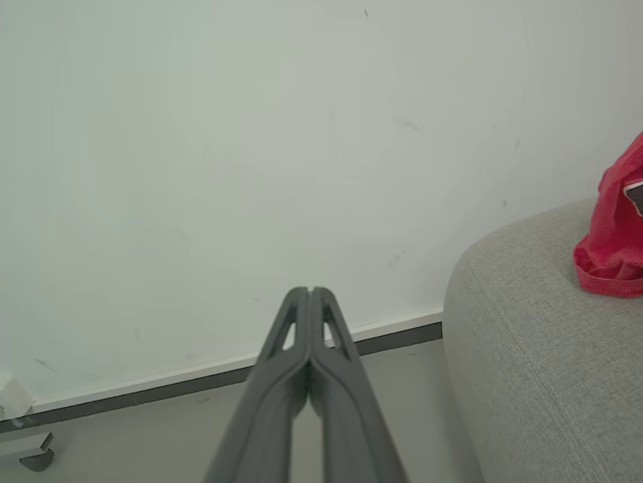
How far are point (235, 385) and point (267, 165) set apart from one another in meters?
0.512

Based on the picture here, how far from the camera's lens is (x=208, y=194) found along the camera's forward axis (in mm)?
682

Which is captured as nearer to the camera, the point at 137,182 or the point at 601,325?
the point at 601,325

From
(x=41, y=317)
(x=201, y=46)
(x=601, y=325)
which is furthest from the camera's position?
(x=41, y=317)

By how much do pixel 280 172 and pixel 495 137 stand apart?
1.146 ft

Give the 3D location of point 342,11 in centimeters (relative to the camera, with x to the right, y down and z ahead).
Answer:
(2.8, -32.0, 56.4)

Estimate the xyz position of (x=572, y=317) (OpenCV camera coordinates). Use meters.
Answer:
(0.191, 0.058, 0.293)

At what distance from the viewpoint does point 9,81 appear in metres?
0.613

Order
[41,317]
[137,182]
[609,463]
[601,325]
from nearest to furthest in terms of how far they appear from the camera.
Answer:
[609,463], [601,325], [137,182], [41,317]

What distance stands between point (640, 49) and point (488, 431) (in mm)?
594

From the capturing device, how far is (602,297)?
0.954 feet

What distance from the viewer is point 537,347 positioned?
296 mm

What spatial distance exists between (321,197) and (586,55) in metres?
0.443

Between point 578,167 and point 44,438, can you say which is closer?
point 578,167

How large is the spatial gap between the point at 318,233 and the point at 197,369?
433mm

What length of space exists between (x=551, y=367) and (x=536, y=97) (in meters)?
0.477

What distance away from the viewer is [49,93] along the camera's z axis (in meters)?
0.619

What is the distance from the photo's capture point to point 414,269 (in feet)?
2.412

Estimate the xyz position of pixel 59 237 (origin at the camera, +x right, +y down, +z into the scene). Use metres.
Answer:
(-0.500, -0.009, 0.724)

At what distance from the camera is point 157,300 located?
2.554 ft

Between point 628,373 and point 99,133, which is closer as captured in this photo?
point 628,373

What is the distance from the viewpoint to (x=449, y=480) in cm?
54.0

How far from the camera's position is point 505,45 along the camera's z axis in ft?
1.889
